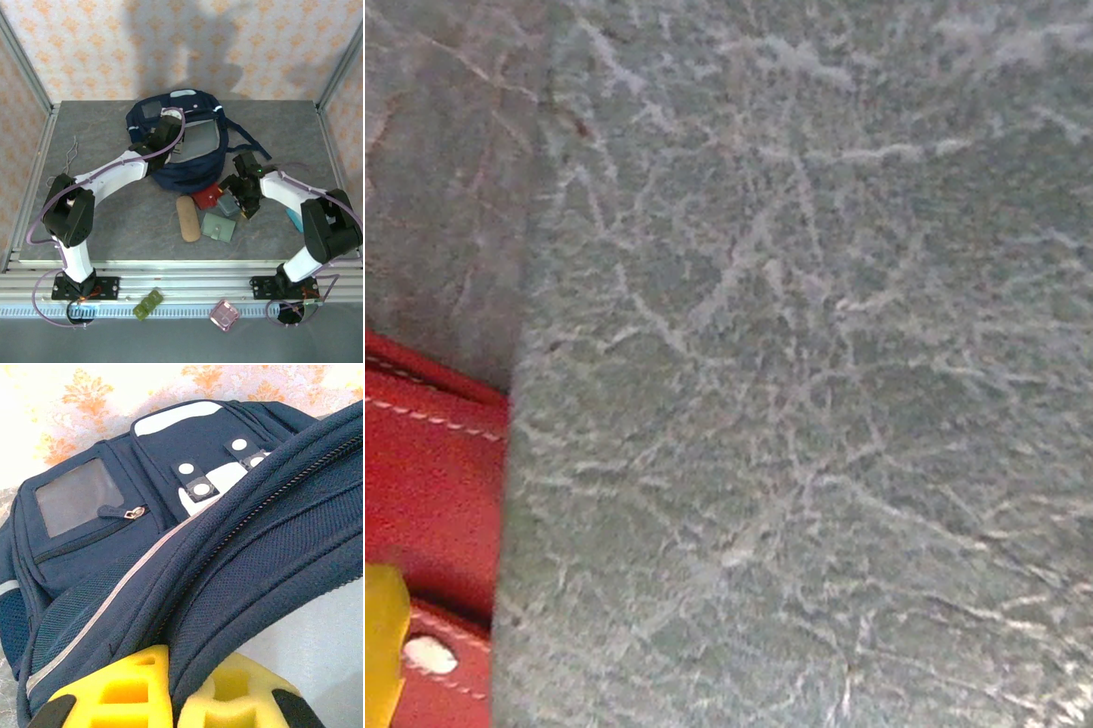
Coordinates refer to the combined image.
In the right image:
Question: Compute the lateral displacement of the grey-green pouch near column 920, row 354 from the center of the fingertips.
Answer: 11 mm right

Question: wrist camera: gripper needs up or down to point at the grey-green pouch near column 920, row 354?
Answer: up

